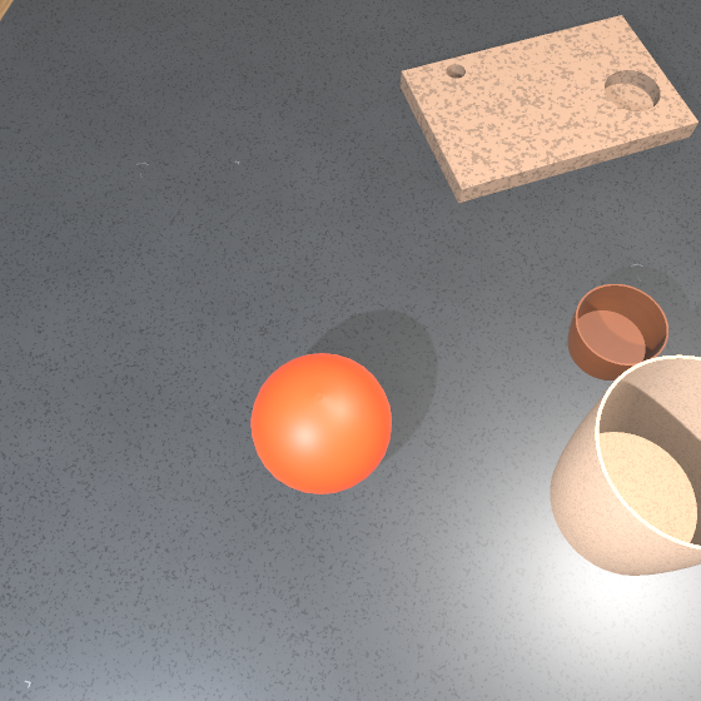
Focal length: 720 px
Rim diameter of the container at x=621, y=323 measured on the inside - 4.6 centimeters
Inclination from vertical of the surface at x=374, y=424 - 37 degrees
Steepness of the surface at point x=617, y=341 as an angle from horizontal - 0 degrees
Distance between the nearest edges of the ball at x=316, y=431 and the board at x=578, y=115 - 14.1 centimeters
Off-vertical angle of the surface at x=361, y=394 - 55 degrees
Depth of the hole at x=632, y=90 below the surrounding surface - 1.1 centimeters
